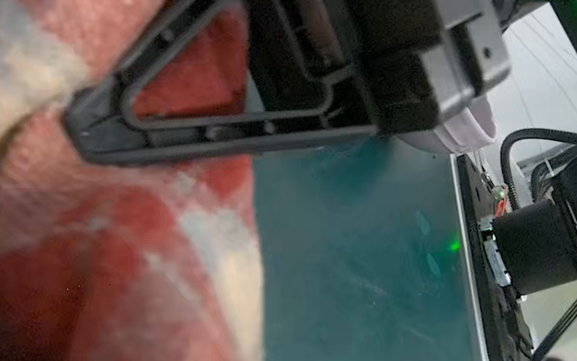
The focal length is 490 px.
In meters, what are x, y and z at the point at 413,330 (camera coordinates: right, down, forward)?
(0.066, 0.072, 0.262)

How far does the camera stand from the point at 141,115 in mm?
106

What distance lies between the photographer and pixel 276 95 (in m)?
0.137

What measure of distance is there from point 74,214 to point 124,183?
11mm

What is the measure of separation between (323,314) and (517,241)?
26.4 centimetres

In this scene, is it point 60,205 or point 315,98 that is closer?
point 60,205

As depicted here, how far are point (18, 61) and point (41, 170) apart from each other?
1.8 centimetres

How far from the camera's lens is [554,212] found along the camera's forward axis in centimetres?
38.6

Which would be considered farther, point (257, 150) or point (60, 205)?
point (257, 150)

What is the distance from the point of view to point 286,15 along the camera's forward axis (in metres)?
0.126

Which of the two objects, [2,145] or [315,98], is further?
[315,98]

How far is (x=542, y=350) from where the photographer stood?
363mm

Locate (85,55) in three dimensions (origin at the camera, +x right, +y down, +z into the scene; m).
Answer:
(-0.038, -0.023, 0.093)

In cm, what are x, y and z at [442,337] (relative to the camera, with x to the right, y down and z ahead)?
(9.0, 8.3, 28.8)

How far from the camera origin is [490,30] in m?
0.123

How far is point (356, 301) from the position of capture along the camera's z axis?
8.96 inches

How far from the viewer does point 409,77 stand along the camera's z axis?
12.4 centimetres

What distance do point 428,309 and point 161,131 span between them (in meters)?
0.225

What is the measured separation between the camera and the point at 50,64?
0.088 meters

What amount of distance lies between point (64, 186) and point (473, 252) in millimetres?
362
